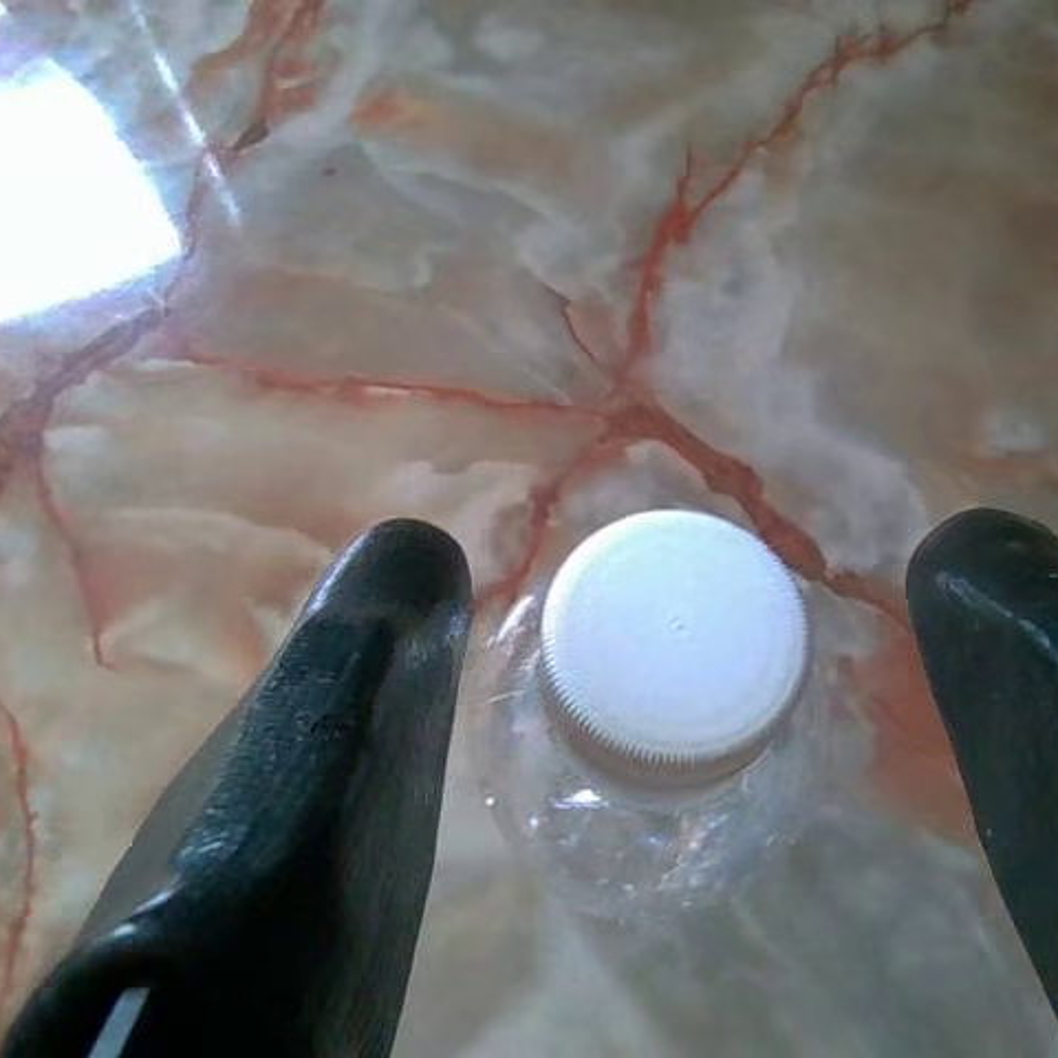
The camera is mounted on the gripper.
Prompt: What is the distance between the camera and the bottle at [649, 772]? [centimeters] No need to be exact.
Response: Roughly 9 centimeters.

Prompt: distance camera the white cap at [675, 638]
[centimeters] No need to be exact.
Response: Roughly 9 centimeters.

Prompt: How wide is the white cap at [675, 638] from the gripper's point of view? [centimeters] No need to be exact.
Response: Roughly 3 centimeters.

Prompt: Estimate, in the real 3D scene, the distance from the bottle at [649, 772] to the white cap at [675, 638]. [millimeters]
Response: Roughly 14 millimeters.

